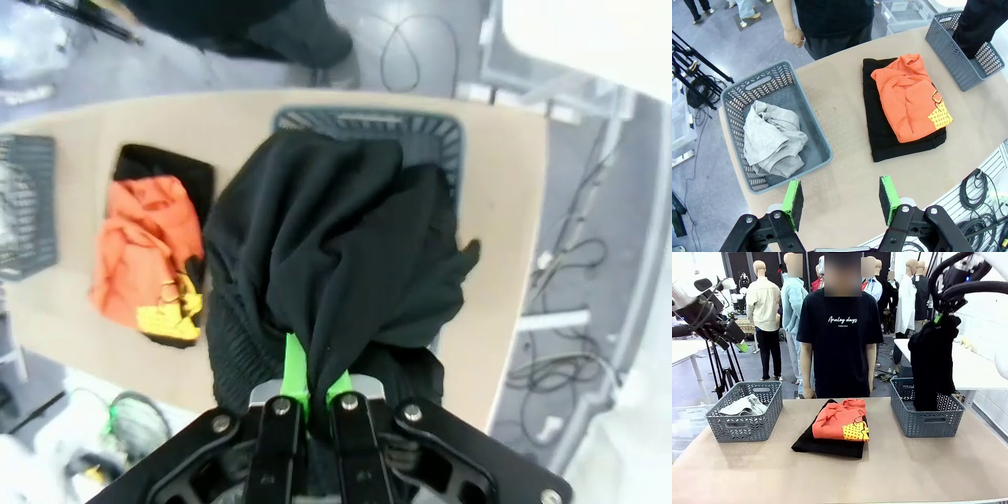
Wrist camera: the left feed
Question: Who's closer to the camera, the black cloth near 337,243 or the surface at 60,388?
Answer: the black cloth near 337,243

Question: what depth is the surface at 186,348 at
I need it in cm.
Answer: 66.6 centimeters

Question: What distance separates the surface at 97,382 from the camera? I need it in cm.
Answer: 93.8 centimeters

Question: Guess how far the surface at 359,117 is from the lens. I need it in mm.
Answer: 445 millimeters

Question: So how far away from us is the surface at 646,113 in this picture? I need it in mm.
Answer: 1127 millimeters

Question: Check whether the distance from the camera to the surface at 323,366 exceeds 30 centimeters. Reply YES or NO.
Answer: NO

